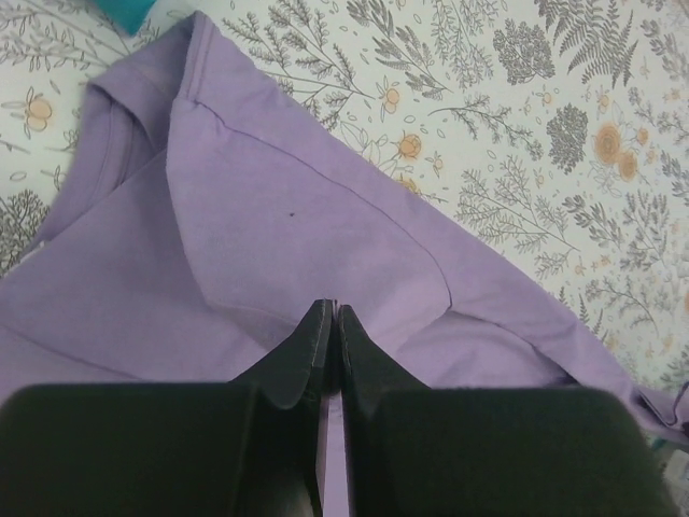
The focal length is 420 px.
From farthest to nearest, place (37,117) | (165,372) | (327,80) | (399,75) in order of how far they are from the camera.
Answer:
(399,75)
(327,80)
(165,372)
(37,117)

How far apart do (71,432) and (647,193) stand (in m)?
0.563

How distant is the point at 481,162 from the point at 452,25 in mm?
108

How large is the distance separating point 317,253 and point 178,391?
0.799ft

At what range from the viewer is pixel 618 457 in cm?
3.0

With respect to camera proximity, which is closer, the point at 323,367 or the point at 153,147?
the point at 323,367

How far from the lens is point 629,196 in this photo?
0.442 meters

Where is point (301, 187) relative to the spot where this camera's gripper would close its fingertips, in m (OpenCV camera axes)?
(-0.021, -0.067, 0.127)

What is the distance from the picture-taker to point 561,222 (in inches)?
15.83

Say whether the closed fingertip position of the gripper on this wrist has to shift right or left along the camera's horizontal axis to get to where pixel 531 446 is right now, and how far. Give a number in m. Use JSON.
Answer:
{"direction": "right", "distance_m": 0.016}

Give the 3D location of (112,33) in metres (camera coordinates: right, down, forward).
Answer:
(-0.123, -0.126, 0.230)

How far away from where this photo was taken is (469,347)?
0.363 metres

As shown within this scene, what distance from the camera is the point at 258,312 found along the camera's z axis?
10.21 inches

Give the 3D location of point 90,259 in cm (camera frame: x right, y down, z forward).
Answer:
(-14.0, -0.2, 23.9)

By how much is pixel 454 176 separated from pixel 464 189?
0.048 ft

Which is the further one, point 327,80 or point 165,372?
point 327,80

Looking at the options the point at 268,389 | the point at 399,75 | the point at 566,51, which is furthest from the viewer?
the point at 566,51

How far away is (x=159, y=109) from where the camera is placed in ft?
0.786

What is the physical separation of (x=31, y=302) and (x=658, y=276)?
0.598 m

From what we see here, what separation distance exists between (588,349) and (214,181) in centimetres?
35.4

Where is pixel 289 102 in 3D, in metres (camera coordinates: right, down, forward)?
(-0.030, -0.101, 0.267)

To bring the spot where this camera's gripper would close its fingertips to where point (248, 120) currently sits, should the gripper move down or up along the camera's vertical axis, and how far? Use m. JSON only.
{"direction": "up", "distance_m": 0.104}

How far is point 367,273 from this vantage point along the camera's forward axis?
0.288 meters

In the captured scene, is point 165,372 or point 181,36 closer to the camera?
point 181,36

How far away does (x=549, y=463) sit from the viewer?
0.030 metres

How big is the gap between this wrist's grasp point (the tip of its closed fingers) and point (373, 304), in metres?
0.139

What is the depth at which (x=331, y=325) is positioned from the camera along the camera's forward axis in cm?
12.1
